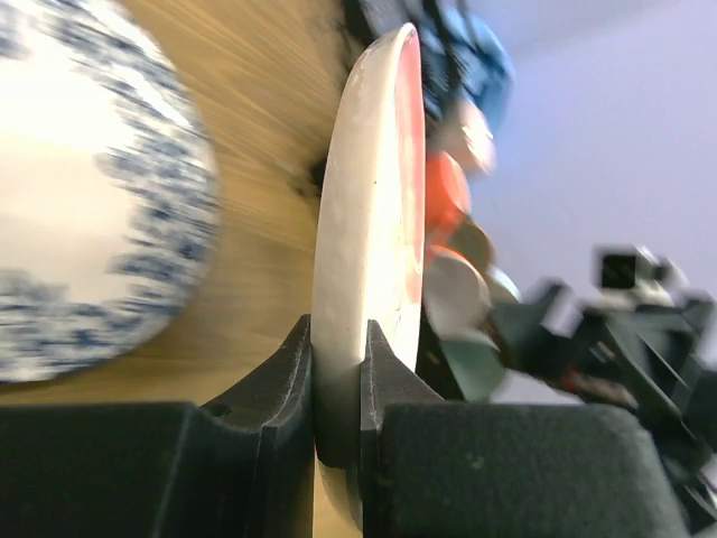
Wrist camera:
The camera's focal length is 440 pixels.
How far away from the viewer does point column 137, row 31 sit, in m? 0.256 m
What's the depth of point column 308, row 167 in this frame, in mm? 449 mm
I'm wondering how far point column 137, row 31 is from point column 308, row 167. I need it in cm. 21.1 cm
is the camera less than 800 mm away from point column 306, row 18 Yes
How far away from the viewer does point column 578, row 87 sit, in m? 0.791 m
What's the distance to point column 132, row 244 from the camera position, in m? 0.222 m
